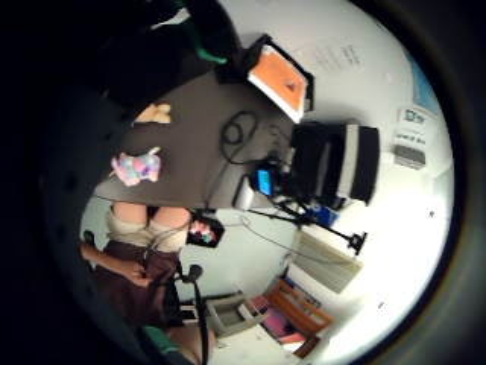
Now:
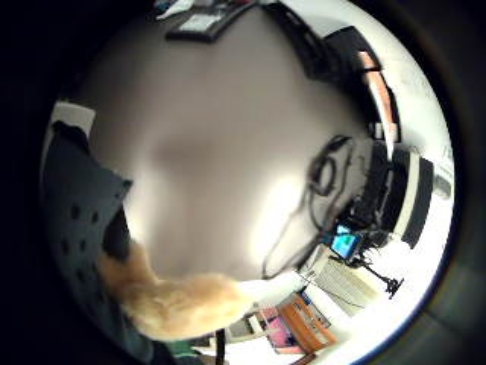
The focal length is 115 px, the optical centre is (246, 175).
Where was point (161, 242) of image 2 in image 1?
hidden
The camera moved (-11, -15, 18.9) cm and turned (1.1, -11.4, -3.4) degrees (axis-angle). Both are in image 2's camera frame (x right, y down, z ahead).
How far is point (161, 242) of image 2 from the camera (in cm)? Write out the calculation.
In image 1: hidden, so can't triangulate
Depth ≈ 14.4 cm
